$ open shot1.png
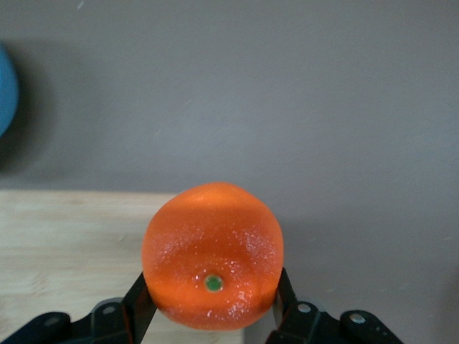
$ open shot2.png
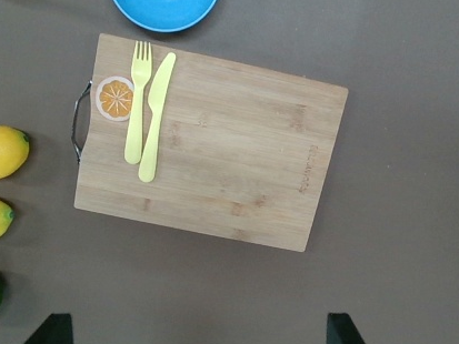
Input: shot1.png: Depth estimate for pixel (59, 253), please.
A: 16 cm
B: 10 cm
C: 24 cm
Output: C
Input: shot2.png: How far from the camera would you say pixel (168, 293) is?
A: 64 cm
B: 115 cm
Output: A
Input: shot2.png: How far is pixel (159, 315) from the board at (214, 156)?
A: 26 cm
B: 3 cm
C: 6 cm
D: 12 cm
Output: A
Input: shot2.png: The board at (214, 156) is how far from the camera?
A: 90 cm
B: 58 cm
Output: B
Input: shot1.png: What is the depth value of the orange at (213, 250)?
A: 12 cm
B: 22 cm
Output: A
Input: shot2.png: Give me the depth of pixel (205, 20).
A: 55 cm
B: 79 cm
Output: A
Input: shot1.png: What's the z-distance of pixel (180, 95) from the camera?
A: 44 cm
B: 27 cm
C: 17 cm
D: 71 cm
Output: B
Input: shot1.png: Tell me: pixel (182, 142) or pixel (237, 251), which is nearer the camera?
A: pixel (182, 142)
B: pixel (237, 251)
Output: B
